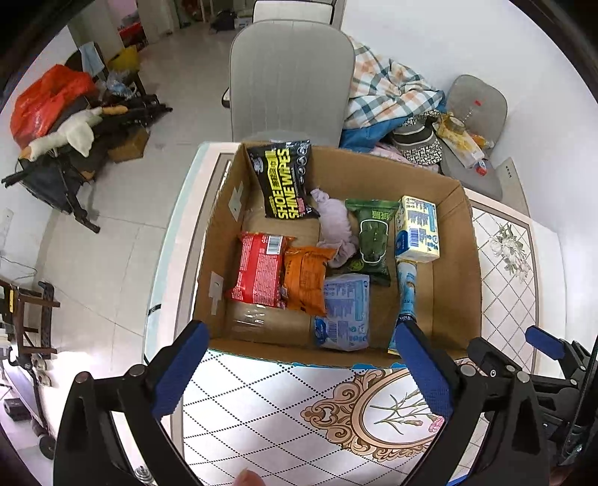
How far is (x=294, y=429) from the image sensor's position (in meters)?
0.267

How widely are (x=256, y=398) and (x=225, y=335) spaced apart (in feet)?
0.341

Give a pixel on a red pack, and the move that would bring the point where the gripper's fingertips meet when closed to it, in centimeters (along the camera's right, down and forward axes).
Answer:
(258,269), offset (-5.3, -1.5, 15.2)

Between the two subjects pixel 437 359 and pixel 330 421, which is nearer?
pixel 437 359

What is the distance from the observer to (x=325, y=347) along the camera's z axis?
0.282 m

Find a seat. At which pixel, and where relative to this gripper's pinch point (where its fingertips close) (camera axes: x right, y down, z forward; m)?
(471, 112), offset (0.828, -0.722, 0.587)

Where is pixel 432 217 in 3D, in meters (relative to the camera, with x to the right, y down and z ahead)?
(0.207, -0.059, 0.315)

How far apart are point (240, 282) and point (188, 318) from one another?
116mm

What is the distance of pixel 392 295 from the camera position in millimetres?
323

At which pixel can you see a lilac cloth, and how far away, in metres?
(336,224), 0.312 metres

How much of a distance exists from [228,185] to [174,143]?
1417 mm

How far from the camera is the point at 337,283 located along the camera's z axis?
0.926 feet

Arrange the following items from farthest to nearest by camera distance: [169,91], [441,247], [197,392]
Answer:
1. [169,91]
2. [441,247]
3. [197,392]

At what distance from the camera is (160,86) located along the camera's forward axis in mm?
1465

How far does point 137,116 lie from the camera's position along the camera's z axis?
107.3 cm

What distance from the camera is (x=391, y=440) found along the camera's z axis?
0.263m

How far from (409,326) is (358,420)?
0.927 ft

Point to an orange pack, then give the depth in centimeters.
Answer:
(305, 279), 27.3 centimeters

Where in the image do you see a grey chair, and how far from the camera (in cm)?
(292, 79), 55.5 cm

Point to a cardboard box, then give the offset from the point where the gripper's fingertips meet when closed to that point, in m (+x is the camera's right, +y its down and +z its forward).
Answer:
[454,262], offset (0.228, -0.023, 0.155)

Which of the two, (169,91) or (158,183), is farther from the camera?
(169,91)

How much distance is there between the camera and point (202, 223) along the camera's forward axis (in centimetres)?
34.8

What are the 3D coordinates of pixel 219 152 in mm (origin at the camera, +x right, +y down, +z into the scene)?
(-155, -195, 388)
